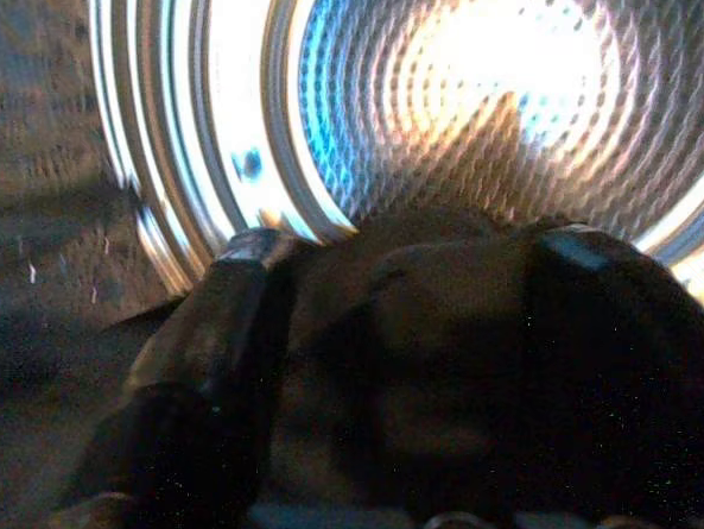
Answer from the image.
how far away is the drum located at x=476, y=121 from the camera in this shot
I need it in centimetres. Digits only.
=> 38.2
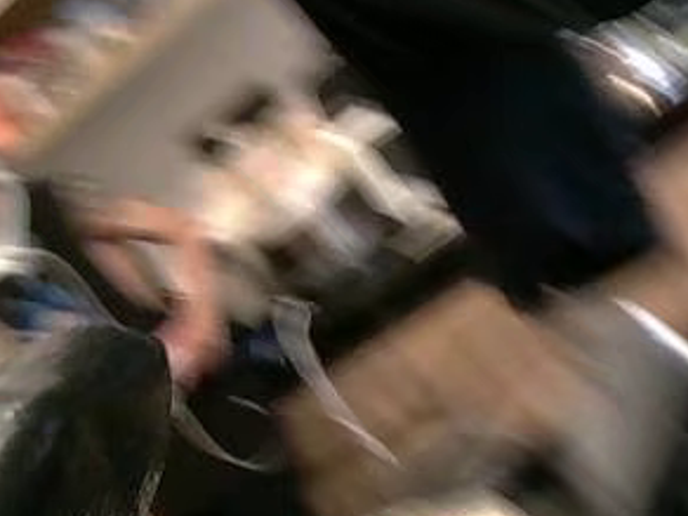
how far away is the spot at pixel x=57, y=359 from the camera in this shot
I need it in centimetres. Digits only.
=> 8.6
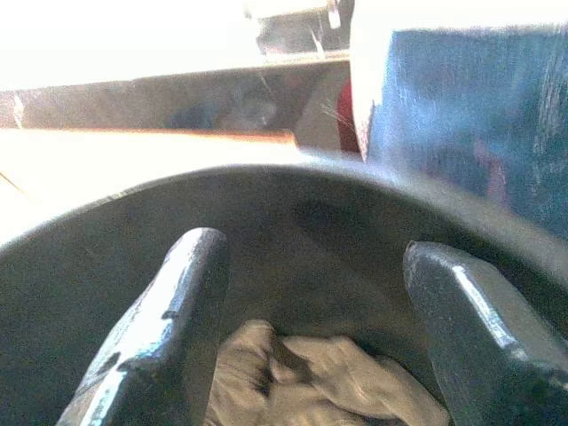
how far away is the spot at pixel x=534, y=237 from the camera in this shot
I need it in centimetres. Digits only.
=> 8.5
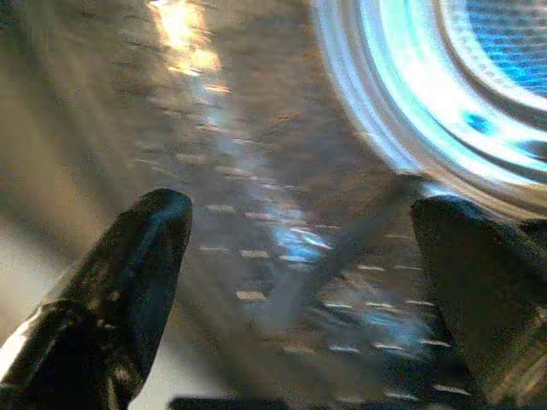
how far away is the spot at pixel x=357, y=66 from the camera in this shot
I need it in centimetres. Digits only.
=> 49.3
